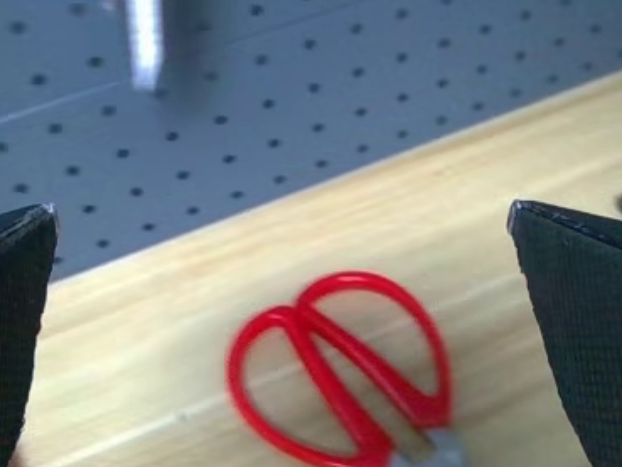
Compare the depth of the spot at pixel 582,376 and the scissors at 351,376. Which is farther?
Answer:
The scissors at 351,376 is further away.
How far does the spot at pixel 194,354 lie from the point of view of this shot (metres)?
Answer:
Approximately 0.291 metres.
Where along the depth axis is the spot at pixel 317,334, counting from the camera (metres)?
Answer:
Estimated at 0.295 metres.
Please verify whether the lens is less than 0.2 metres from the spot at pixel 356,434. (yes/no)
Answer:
no
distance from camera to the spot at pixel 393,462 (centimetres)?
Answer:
I'd say 25.3 centimetres.
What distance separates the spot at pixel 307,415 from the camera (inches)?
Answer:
Approximately 10.6 inches.
